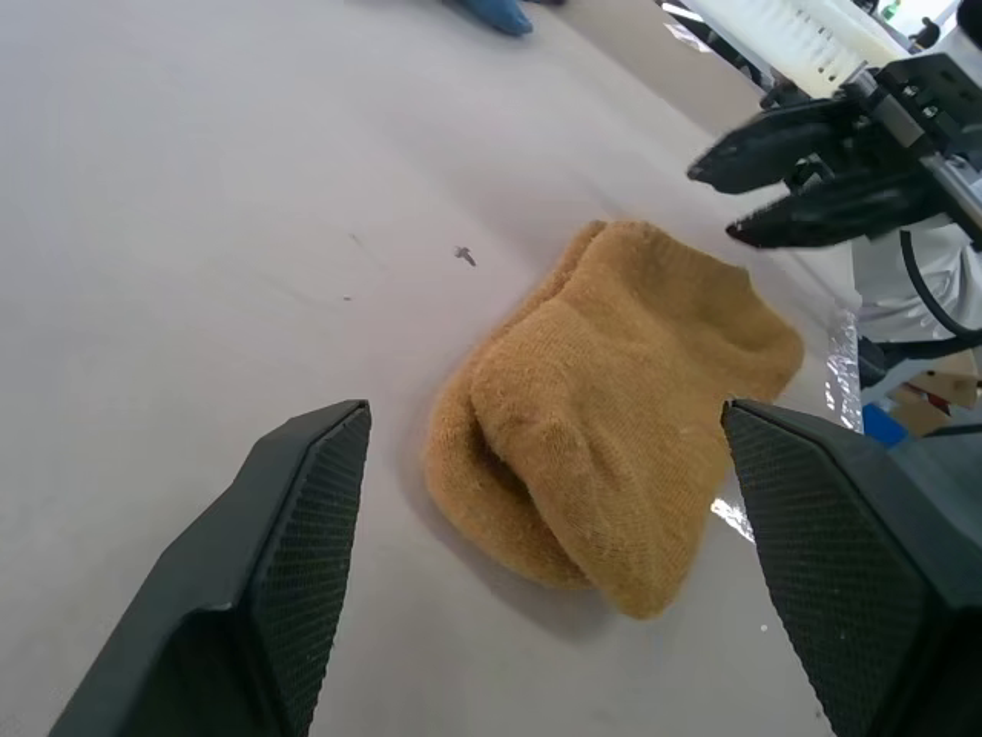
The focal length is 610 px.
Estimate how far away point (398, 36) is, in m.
0.285
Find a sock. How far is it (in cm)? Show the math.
Pixel: (599, 398)
Edges: (542, 304), (722, 479)
Size in pixels = √((722 − 542)² + (479 − 304)²) = 251 px
Real size ≈ 7.2 cm
Distance = focal length × real size / size in pixels = 610 × 7.2 / 251 = 17.5 cm
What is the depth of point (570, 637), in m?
0.134
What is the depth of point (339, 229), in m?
0.182
